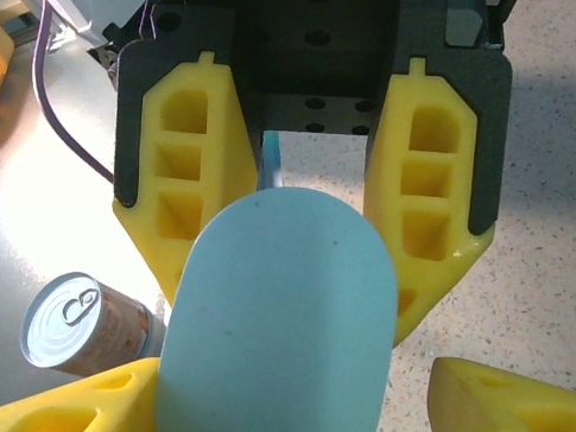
For the surface at 5,423 versus the surface at 165,196, closer to the camera is the surface at 5,423.
The scene depth at the surface at 404,375 is 31.5cm.
As the crow flies, the surface at 67,294 to the surface at 83,133 is 27.6cm.
The surface at 379,63 is at a depth of 12.9cm.
The range from the camera to the surface at 7,185 is 57.2cm.
Comparing the surface at 67,294 and the surface at 83,133, the smaller distance from the camera belongs to the surface at 67,294.
From the surface at 165,196 to the surface at 5,423 it is 5.3cm.
The direct distance between the surface at 379,63 and the surface at 7,185 works out to 57.7cm.
